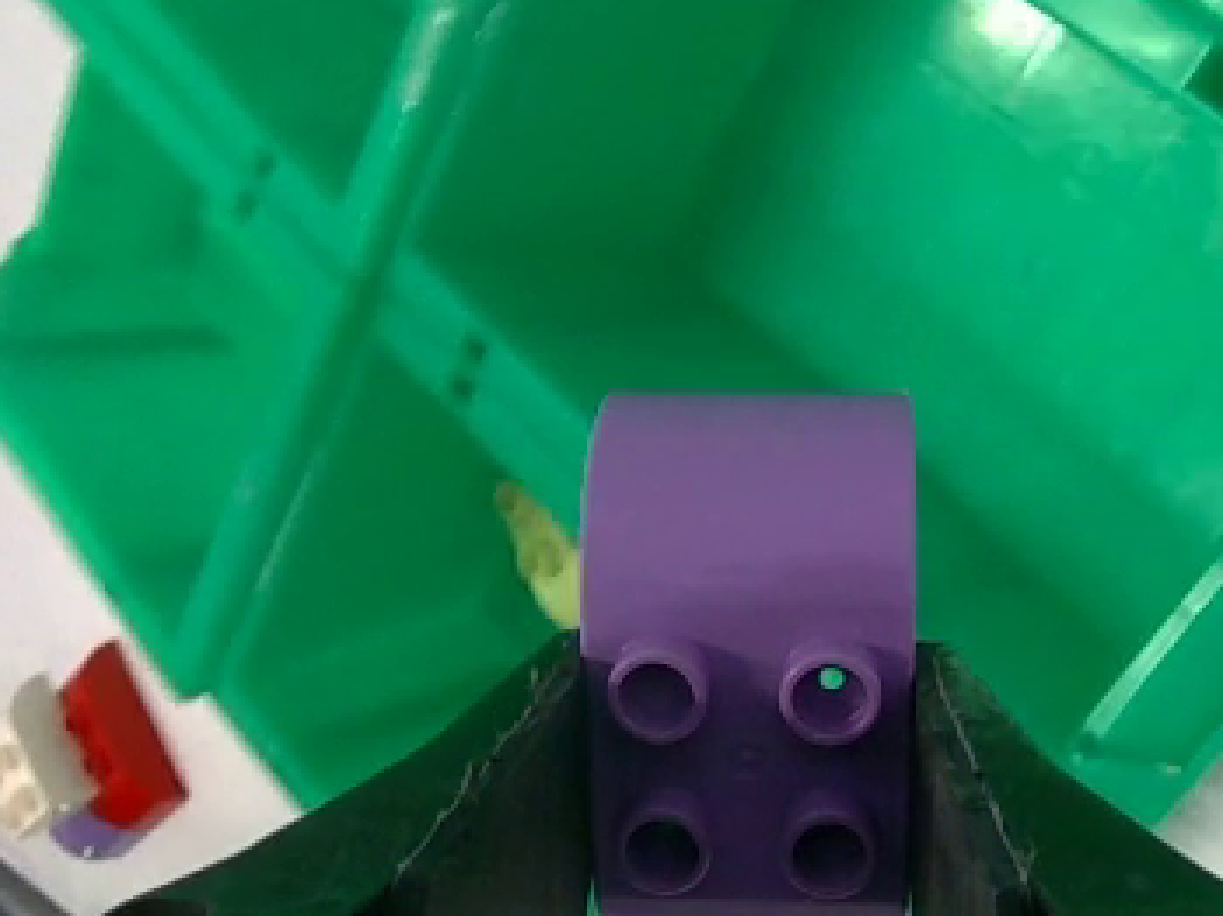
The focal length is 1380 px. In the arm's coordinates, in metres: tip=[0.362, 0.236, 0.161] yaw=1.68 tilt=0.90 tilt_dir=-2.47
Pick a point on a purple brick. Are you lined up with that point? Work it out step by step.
Purple brick: at (746, 578)
Spot straight below the gripper: (754, 669)
Gap right in the picture ≈ 0.009 m
Gap up in the picture ≈ 0.014 m
Picture right, in the arm's axes = (cos(yaw), sin(yaw)) = (cos(1.68), sin(1.68)) = (-0.109, 0.994)
Picture up, in the arm's axes = (-sin(yaw), cos(yaw)) = (-0.994, -0.109)
Move = gap right * picture right + gap up * picture up = 0.009 * (-0.109, 0.994) + 0.014 * (-0.994, -0.109) = (-0.015, 0.007) m
Goal = tip + move = (0.362, 0.236) + (-0.015, 0.007) = (0.347, 0.243) m
Distance to move = sqrt((-0.015)^2 + 0.007^2) = 0.017 m
Lined up (within 0.02 m)? 0.017 < 0.02, so yes
